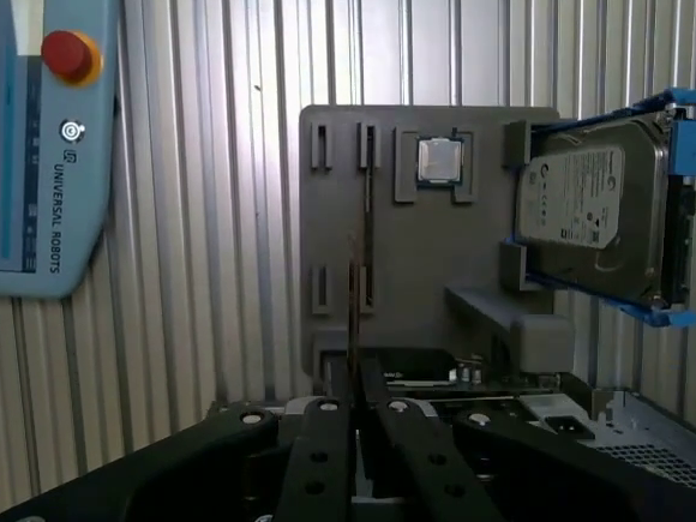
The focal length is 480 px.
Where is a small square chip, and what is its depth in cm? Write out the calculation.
Pixel: (439, 161)
Endpoints: (440, 138), (440, 184)
Size in pixels = 184 - 138 = 46 px
True size ≈ 3.4 cm
Depth = focal length × true size / size in pixels = 480 × 3.4 / 46 = 35.5 cm
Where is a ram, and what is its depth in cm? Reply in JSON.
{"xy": [369, 214], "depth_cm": 36.8}
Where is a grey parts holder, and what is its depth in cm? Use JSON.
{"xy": [414, 261], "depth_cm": 37.6}
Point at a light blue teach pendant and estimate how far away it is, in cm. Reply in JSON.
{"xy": [19, 130], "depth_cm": 33.4}
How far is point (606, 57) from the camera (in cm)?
37.4
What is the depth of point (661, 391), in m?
0.405
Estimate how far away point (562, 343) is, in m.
0.246
